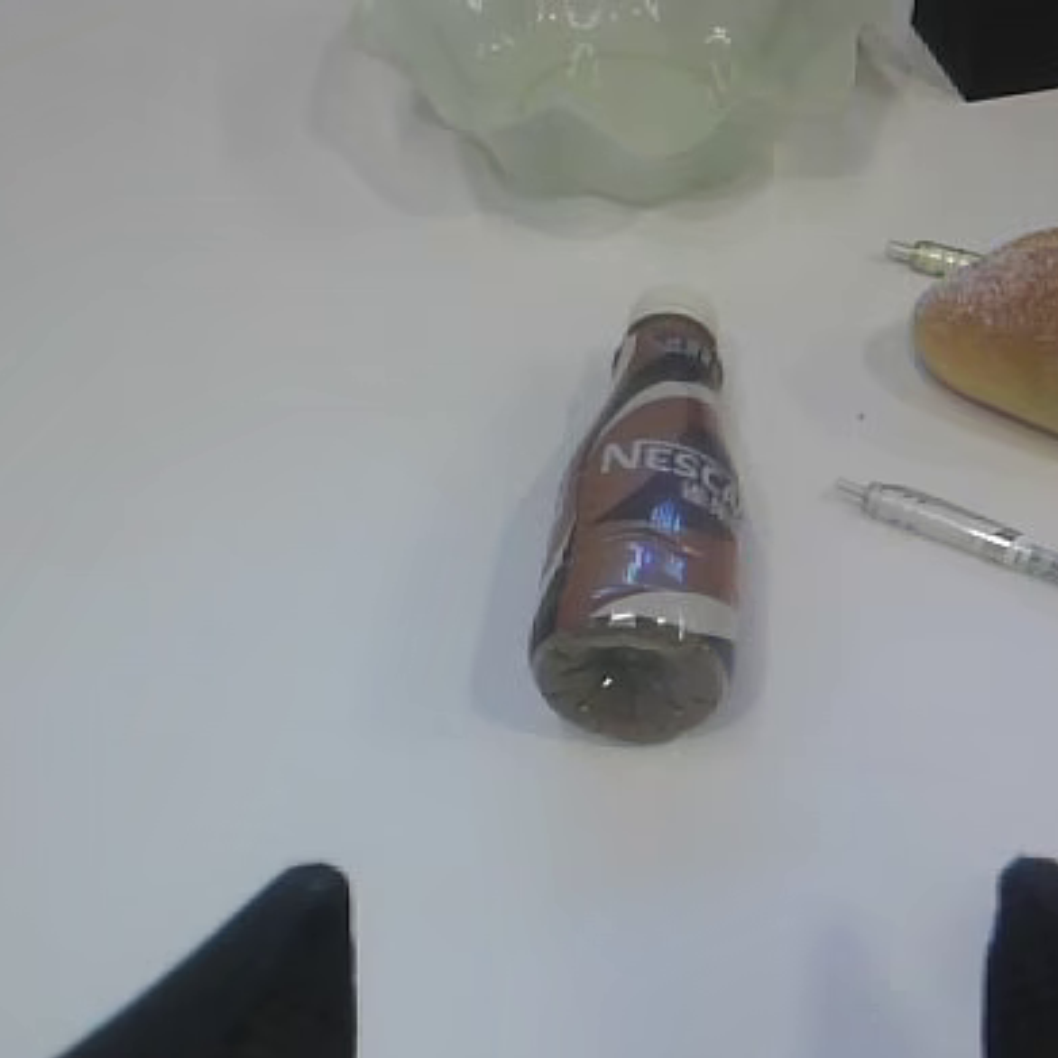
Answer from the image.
<question>I need the width of the brown Nescafe coffee bottle.</question>
<answer>Approximately 5.1 cm.</answer>
<question>Distance of the pen near (888, 501) relative to the brown Nescafe coffee bottle near (639, 593)?</question>
<answer>Approximately 12.4 cm.</answer>
<question>Give me the range from the camera to the pen near (888, 501).</question>
<answer>Approximately 44.0 cm.</answer>
